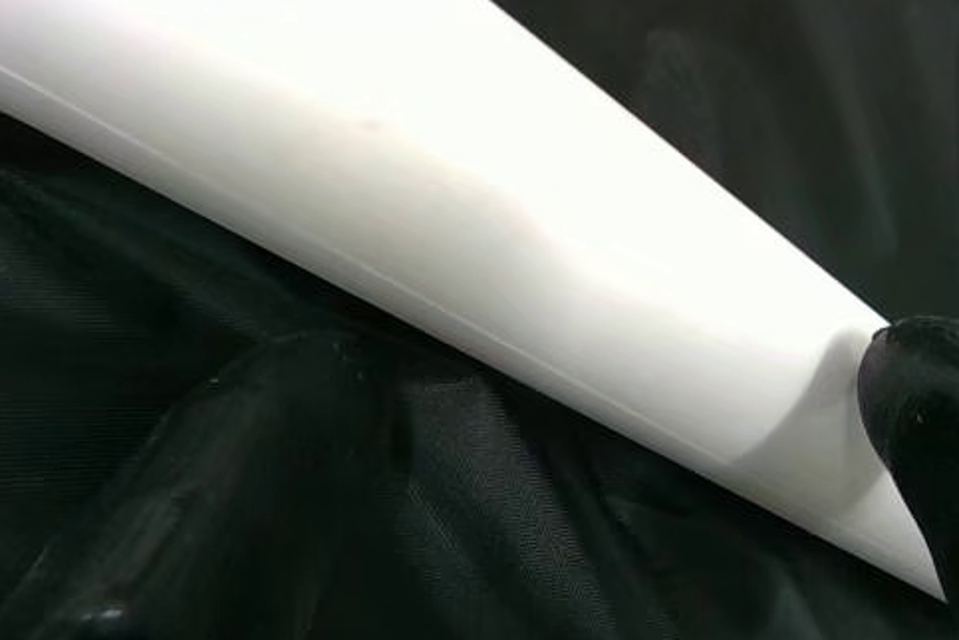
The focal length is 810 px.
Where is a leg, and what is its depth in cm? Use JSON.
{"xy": [413, 175], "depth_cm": 8.3}
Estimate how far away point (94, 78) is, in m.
0.074
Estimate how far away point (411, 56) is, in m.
0.082
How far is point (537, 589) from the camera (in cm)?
10.7
